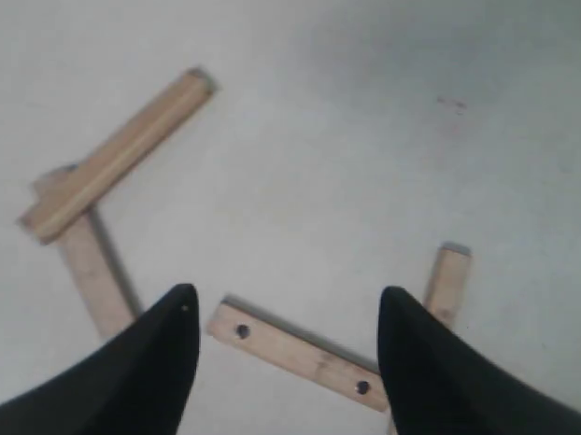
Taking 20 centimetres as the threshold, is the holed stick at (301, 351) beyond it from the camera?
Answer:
Yes
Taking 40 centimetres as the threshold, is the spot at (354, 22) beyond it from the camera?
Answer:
No
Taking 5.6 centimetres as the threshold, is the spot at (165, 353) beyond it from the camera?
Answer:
Yes
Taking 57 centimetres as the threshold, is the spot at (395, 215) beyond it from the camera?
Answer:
No
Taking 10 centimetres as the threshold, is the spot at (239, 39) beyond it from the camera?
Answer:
Yes
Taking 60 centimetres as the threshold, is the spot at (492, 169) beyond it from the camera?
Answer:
No
